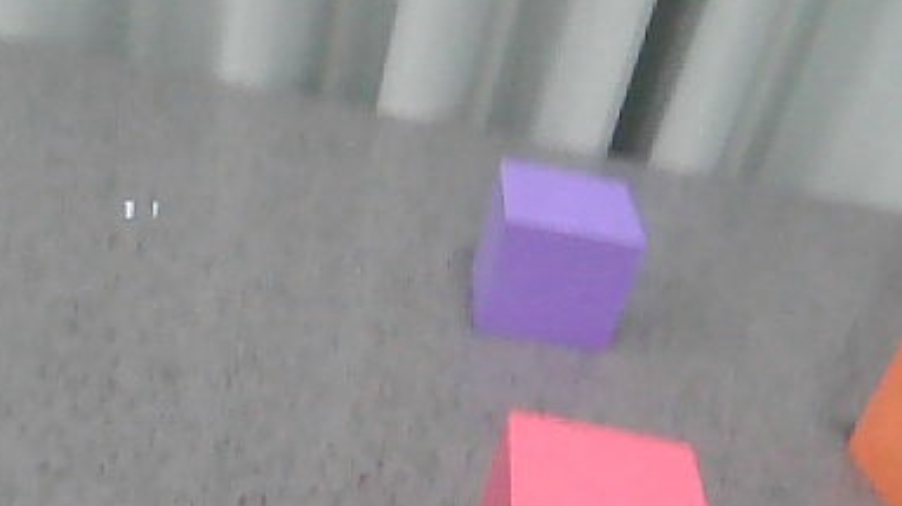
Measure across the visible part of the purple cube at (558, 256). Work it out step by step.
Physical size: about 7.5 cm
Opposite edges: (542, 339), (575, 173)
Size in pixels = sqrt((575 - 542)^2 + (339 - 173)^2) = 169 px
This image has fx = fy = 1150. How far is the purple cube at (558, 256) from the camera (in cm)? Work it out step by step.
Depth = focal length * physical size / size in pixels = 1150 * 7.5 / 169 = 51.0 cm
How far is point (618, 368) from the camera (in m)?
0.499
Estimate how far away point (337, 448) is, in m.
0.414
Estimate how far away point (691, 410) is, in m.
0.484
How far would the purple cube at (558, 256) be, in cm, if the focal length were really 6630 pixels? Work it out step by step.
Depth = focal length * physical size / size in pixels = 6630 * 7.5 / 169 = 294.2 cm
